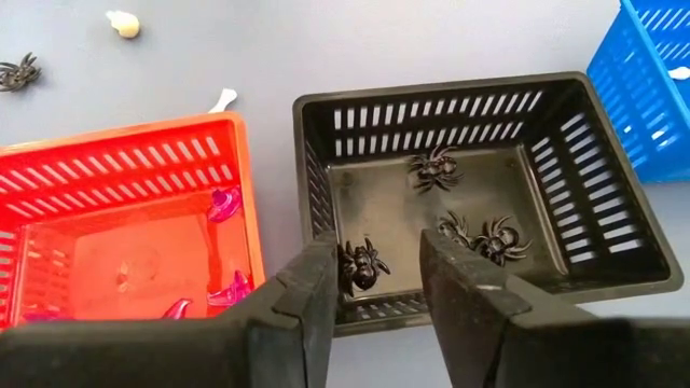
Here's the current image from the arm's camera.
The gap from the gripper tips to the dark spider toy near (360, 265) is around 8.7 cm.
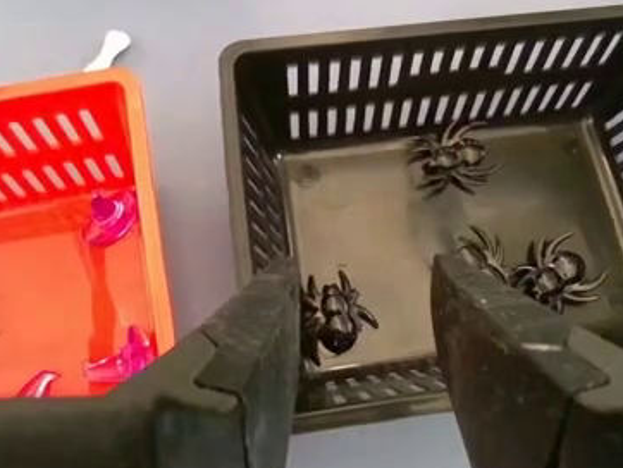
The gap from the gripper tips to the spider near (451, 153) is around 12.0 cm.
